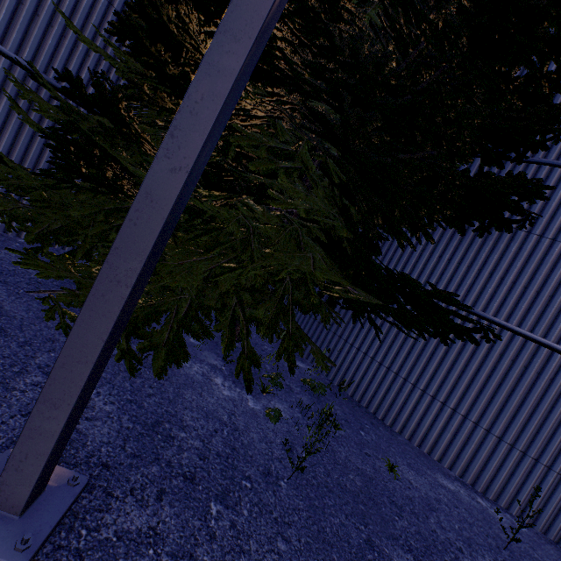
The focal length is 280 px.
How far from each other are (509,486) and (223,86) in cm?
694

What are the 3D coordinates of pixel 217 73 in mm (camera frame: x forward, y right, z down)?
(1322, -295, -977)

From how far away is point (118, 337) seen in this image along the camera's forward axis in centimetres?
156

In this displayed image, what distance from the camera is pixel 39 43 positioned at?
4578 millimetres

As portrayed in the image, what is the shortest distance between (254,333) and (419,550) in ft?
16.3

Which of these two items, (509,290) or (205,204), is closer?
(205,204)

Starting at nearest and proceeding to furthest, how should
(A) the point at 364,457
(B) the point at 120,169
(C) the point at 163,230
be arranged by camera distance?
(C) the point at 163,230 < (B) the point at 120,169 < (A) the point at 364,457

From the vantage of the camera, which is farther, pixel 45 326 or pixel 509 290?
pixel 509 290

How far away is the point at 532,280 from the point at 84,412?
22.5ft

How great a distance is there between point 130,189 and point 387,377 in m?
5.74

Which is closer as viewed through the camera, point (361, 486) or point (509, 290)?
point (361, 486)

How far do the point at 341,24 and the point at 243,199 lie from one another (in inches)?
101

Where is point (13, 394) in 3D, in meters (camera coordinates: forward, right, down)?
(2.21, -2.11, 0.90)

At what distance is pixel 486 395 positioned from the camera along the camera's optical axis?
199 inches

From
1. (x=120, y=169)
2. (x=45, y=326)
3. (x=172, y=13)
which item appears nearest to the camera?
(x=172, y=13)

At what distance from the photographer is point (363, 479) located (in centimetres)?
347

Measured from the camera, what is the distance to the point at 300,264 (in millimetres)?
3770

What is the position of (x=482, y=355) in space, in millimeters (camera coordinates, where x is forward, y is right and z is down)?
(5180, 3731, 1384)

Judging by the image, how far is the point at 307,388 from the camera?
5.39 meters

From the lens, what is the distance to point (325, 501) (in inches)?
110

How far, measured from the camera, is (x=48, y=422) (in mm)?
1430

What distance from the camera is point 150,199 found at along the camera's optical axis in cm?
136

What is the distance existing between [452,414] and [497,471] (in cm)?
102
